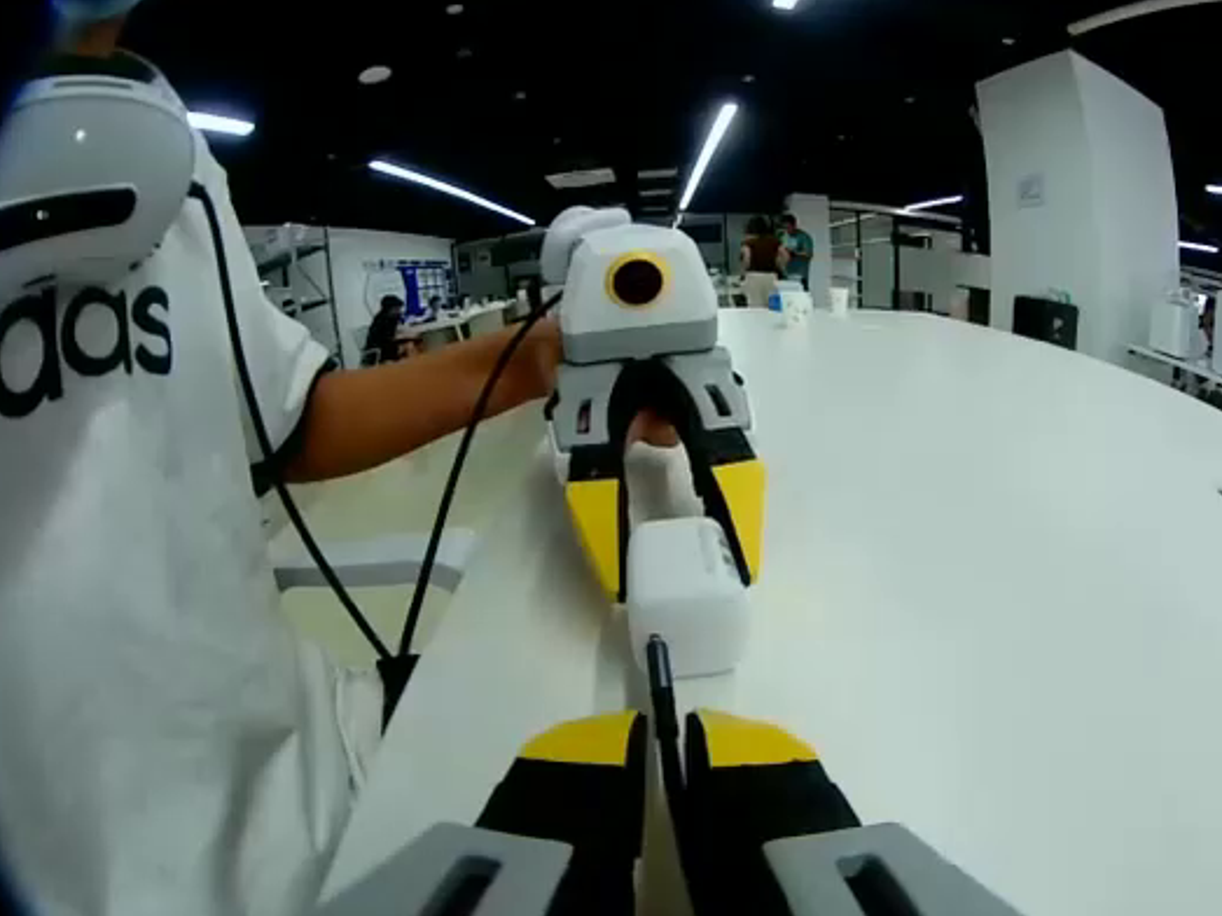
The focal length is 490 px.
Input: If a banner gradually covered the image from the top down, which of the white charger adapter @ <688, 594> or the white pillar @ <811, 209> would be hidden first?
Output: the white pillar
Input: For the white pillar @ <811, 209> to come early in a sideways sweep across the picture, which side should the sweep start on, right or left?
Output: right
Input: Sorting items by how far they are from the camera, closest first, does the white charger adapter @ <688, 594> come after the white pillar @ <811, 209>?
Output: no
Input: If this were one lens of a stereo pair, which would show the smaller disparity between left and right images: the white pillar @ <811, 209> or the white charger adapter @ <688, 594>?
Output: the white pillar
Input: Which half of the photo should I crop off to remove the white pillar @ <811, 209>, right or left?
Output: right
